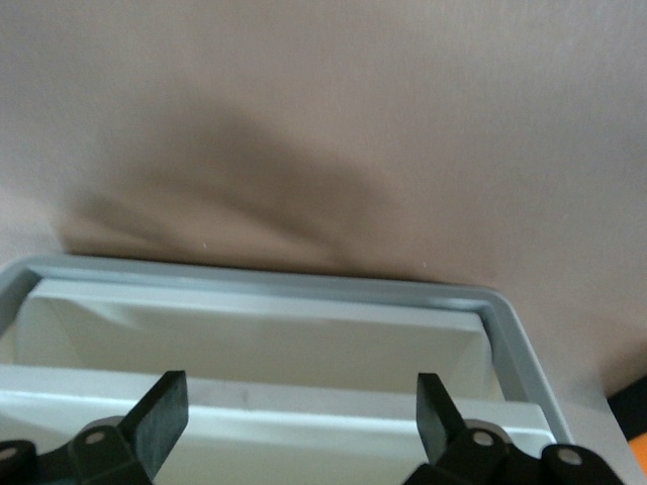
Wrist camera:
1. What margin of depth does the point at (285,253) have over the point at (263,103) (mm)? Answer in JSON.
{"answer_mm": 53}
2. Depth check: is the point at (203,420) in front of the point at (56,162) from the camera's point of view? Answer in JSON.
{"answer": true}
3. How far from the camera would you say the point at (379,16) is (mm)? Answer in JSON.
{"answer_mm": 144}
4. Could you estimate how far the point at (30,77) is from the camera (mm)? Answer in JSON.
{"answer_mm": 167}
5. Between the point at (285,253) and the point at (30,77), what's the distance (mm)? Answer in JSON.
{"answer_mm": 140}
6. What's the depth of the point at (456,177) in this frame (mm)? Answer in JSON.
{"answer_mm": 184}
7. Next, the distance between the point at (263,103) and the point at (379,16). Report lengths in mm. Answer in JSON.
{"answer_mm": 58}
